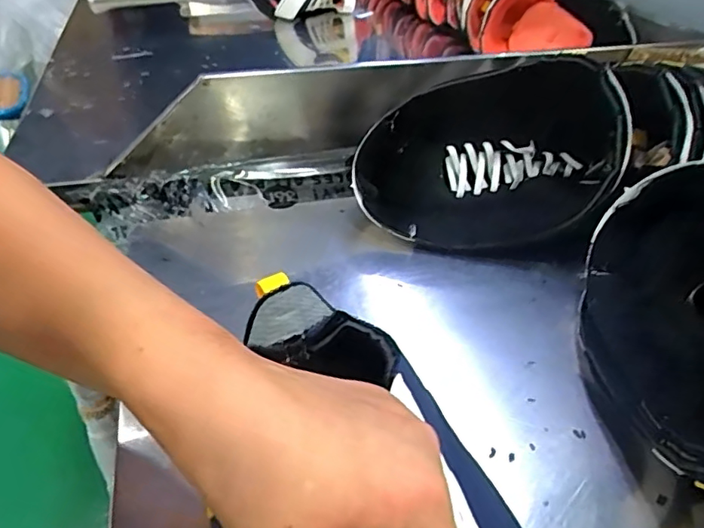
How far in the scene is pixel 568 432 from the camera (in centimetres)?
32.9

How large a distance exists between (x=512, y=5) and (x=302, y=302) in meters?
0.754

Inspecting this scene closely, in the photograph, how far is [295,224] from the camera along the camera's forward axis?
521mm

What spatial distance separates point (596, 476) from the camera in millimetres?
317

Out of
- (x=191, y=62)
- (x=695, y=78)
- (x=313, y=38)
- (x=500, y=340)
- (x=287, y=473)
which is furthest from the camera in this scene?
(x=313, y=38)

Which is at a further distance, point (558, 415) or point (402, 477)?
point (558, 415)

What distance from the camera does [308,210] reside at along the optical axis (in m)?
0.530

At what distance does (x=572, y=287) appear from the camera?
43.7 cm

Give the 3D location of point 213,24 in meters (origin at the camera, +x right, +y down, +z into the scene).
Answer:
(-0.376, -0.650, 1.499)

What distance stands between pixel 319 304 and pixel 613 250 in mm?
241

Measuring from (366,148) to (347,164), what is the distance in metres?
0.092

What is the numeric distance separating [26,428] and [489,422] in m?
0.869

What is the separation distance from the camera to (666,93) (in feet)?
1.539

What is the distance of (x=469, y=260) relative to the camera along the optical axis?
470mm

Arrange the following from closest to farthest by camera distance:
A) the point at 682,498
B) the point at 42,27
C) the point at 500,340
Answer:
the point at 682,498
the point at 500,340
the point at 42,27

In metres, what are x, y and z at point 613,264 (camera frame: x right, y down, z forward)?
(0.192, 0.000, 0.406)

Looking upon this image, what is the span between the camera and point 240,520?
168mm

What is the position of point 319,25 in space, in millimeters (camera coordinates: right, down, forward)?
(-67, -495, 1146)

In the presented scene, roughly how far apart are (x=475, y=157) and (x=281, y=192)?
0.620 ft

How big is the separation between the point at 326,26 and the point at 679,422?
3.533ft

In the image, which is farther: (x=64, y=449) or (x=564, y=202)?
(x=64, y=449)

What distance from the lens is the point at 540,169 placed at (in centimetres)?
54.4

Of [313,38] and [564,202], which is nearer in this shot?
[564,202]
